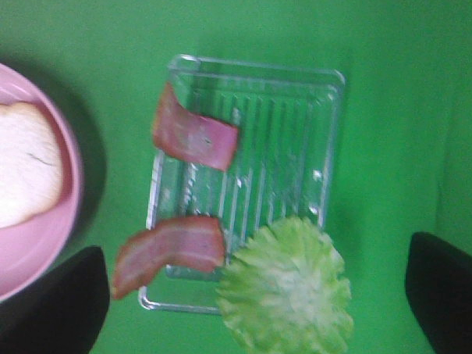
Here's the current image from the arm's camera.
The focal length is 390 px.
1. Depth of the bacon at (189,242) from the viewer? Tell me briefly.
Roughly 33.5 cm.
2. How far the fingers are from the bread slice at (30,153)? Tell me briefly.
Approximately 26.8 cm.
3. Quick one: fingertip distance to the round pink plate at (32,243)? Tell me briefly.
It measures 28.7 cm.
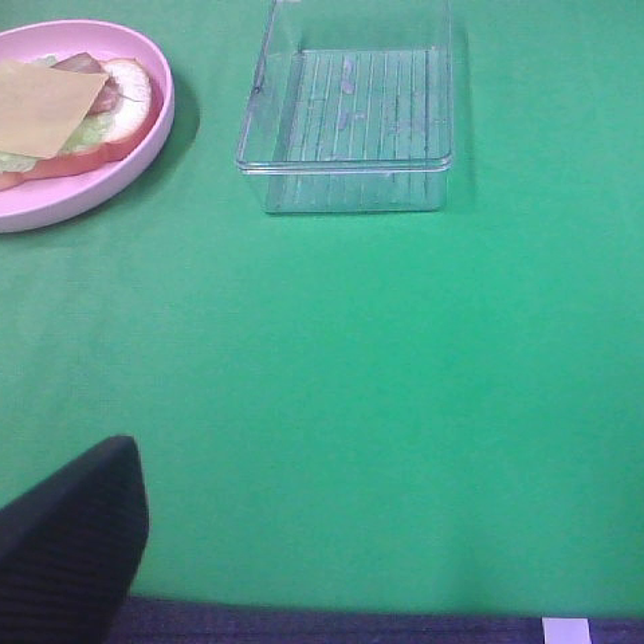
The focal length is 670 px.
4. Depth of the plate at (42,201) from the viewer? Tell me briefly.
Roughly 45.6 cm.
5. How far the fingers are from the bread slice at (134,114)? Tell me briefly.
Approximately 42.5 cm.
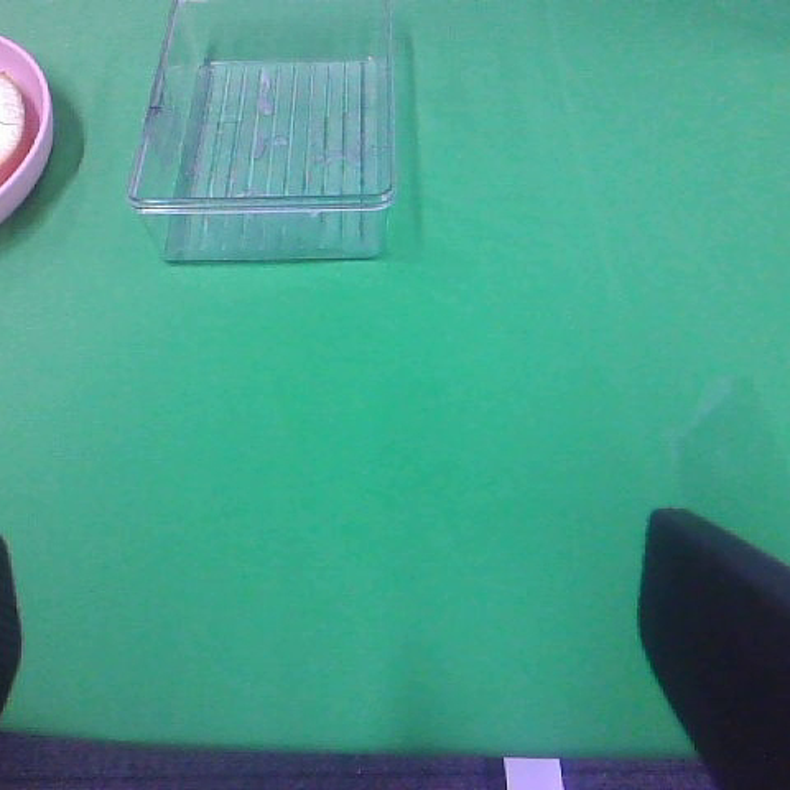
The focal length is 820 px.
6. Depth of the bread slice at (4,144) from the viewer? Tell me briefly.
Roughly 47.1 cm.
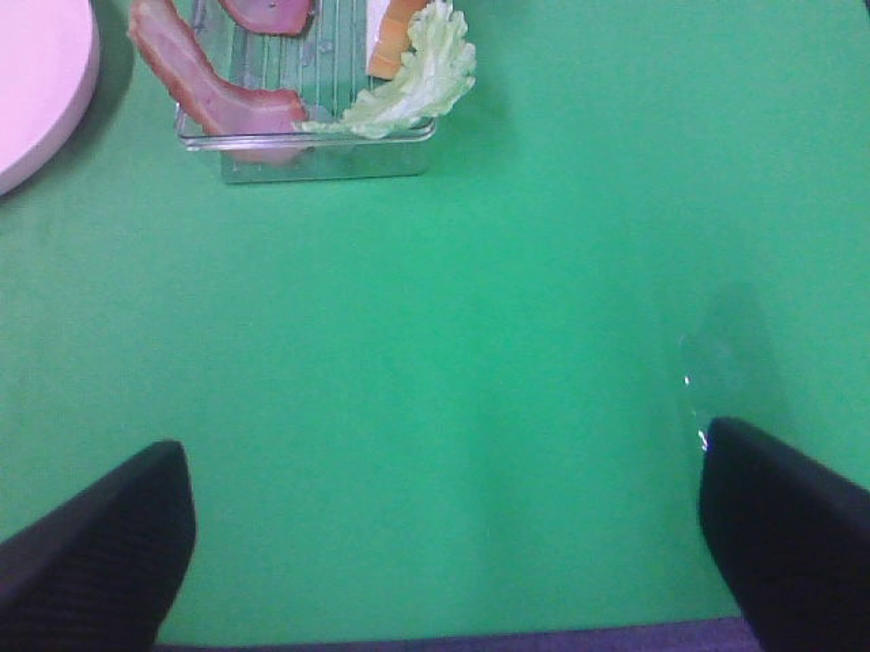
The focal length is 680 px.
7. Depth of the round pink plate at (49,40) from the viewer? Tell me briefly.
Roughly 39.3 cm.
